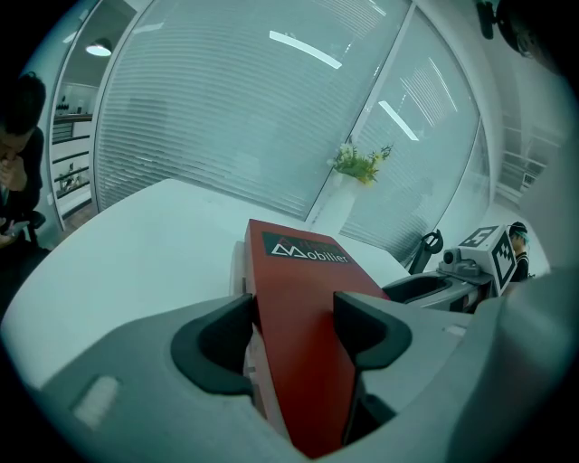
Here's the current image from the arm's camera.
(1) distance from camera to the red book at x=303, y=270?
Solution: approx. 0.118 meters
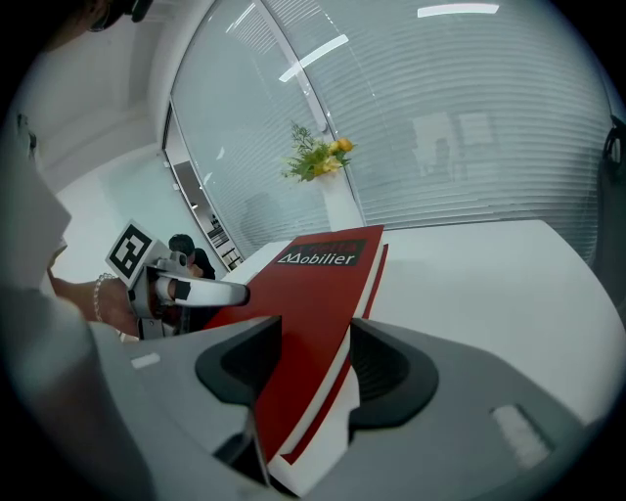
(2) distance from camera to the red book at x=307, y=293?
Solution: approx. 0.139 meters
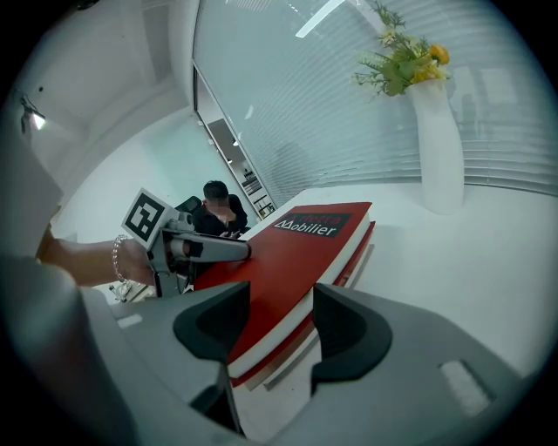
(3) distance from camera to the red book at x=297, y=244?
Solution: approx. 0.157 meters
